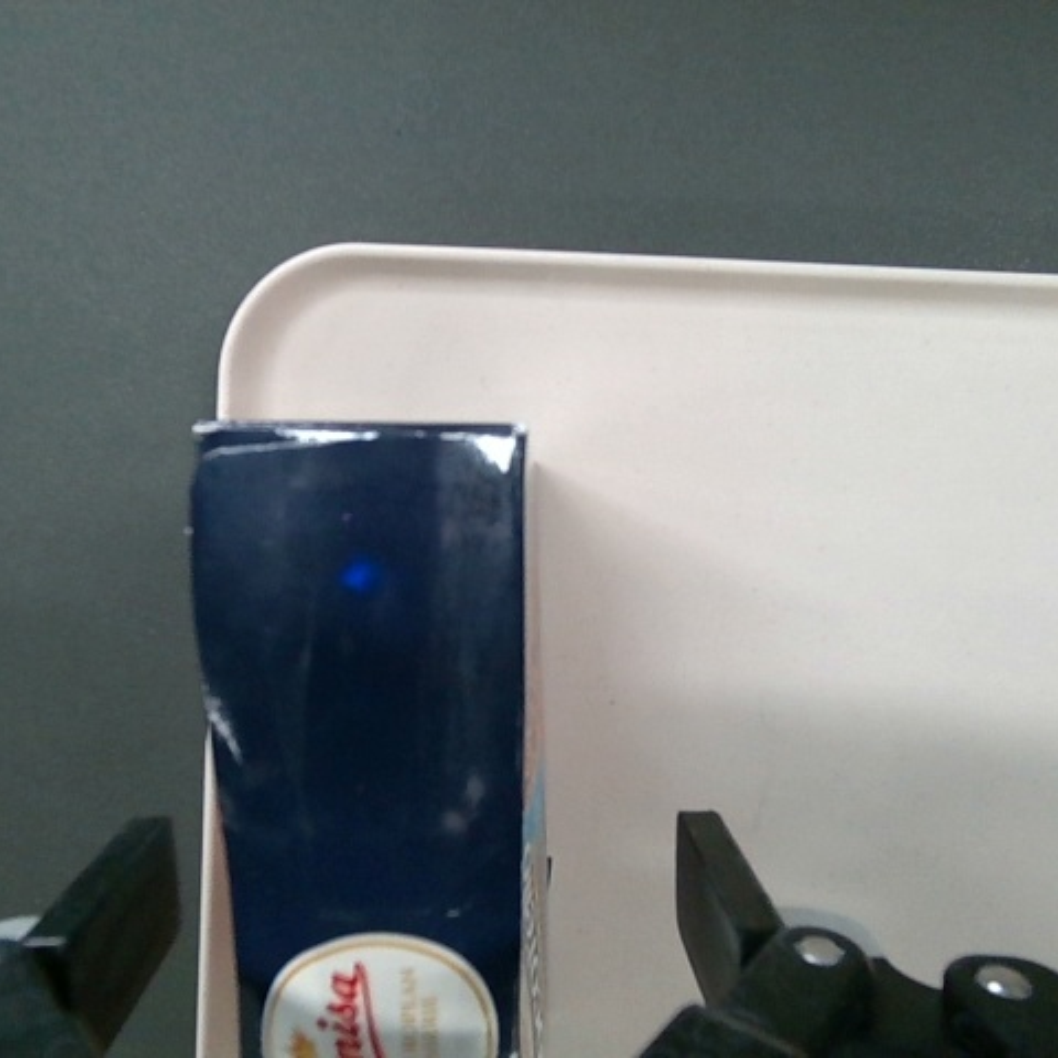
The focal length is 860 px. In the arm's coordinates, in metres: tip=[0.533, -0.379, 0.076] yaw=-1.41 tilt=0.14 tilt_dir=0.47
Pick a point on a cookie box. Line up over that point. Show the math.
Cookie box: at (366, 726)
Spot straight below the gripper: (419, 814)
Gap right in the image ≈ -0.004 m
Gap up in the image ≈ 0.025 m
Image right, in the arm's axes = (cos(yaw), sin(yaw)) = (cos(-1.41), sin(-1.41)) = (0.160, -0.987)
Image up, in the arm's axes = (-sin(yaw), cos(yaw)) = (0.987, 0.160)
Move = gap right × image right + gap up × image up = -0.004 × (0.160, -0.987) + 0.025 × (0.987, 0.160) = (0.024, 0.008) m
New position = tip + move = (0.533, -0.379) + (0.024, 0.008) = (0.557, -0.371) m
Length of the move = √(0.024² + 0.008²) = 0.025 m
Already lined up (within 0.02 m)? 0.025 ≥ 0.02, so no
